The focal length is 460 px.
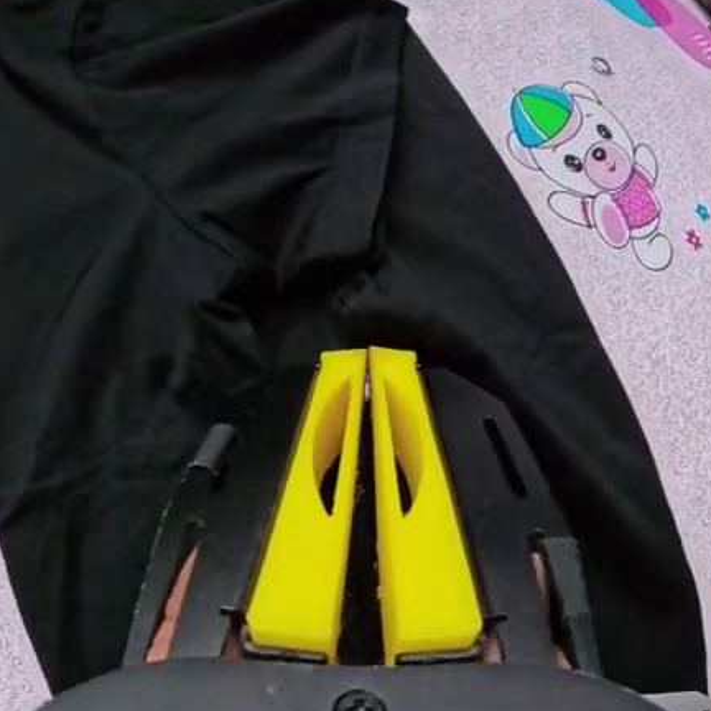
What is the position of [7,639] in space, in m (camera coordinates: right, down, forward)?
(-0.161, 0.132, 0.152)

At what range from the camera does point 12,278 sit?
0.603 feet

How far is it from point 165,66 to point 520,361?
0.824 feet

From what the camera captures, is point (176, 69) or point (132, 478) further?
point (176, 69)

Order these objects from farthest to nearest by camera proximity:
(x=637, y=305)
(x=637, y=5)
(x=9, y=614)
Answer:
(x=637, y=5) → (x=637, y=305) → (x=9, y=614)

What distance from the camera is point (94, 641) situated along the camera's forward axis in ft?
0.517

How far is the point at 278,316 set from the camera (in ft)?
0.654

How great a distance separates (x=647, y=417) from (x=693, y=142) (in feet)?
0.829

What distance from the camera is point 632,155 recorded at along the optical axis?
279mm

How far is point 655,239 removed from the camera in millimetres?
264

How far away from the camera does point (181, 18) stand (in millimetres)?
235

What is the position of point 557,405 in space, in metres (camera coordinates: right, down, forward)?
(0.091, 0.022, 0.196)

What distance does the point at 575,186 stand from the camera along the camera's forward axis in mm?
260

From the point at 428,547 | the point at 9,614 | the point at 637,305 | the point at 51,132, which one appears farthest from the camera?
the point at 637,305

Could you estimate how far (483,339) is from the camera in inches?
7.37

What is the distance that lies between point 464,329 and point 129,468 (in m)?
0.152

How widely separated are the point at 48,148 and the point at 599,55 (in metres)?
0.406

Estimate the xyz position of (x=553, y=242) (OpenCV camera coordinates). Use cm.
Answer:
(11.3, -6.4, 24.6)

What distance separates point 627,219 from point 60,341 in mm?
329

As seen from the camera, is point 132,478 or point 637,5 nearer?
point 132,478

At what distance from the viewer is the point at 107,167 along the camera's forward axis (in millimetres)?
200

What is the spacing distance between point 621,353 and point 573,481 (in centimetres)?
8.8

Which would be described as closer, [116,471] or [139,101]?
[116,471]
